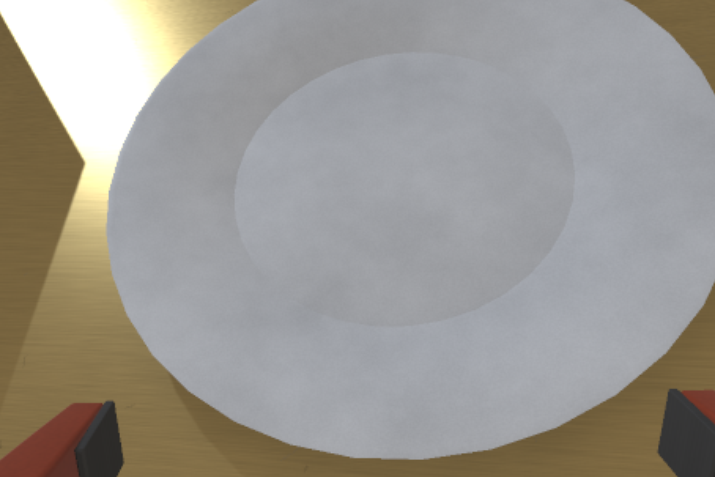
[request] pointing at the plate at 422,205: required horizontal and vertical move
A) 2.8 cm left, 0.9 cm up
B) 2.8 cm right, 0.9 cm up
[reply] B) 2.8 cm right, 0.9 cm up
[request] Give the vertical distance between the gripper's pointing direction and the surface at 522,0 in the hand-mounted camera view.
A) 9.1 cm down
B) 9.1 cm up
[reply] B) 9.1 cm up
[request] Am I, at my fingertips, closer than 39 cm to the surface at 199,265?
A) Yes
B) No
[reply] A) Yes
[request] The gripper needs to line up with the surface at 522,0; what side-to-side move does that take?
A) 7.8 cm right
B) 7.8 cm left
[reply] A) 7.8 cm right
